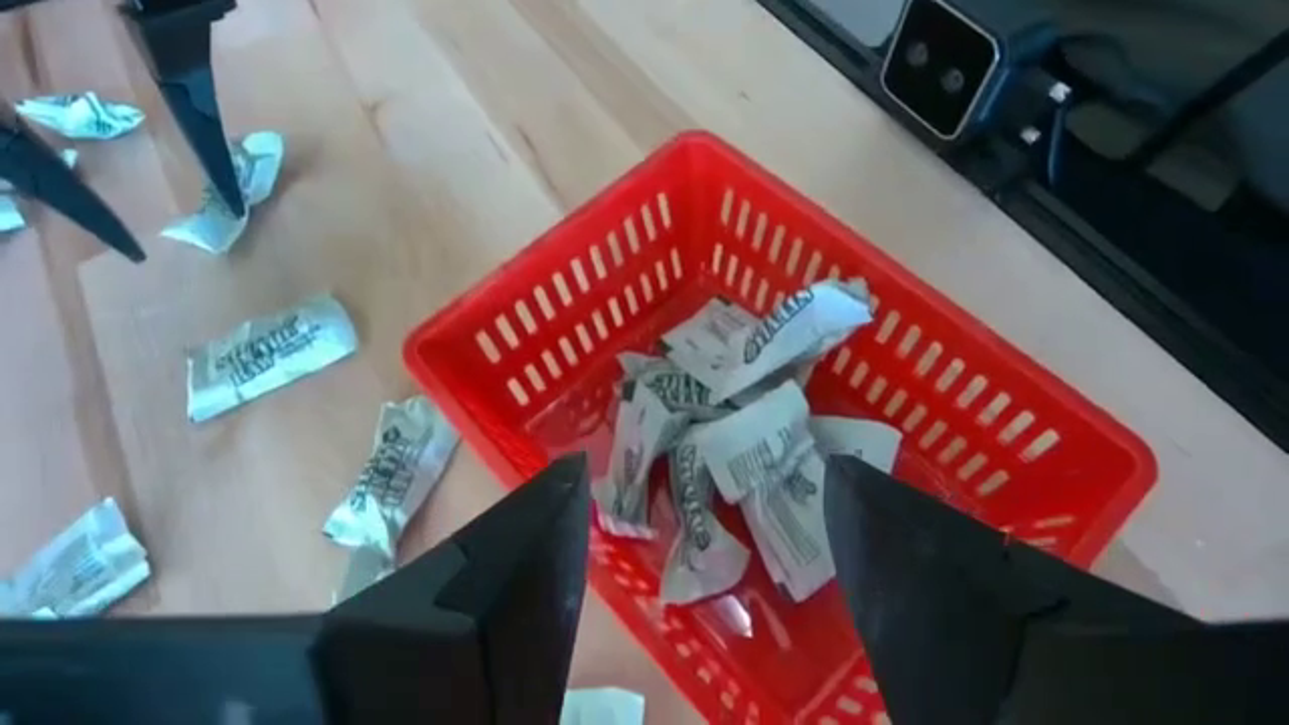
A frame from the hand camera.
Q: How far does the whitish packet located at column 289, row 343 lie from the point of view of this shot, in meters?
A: Somewhere near 0.234 meters.
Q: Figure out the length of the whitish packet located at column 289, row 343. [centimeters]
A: About 5.9 centimeters.
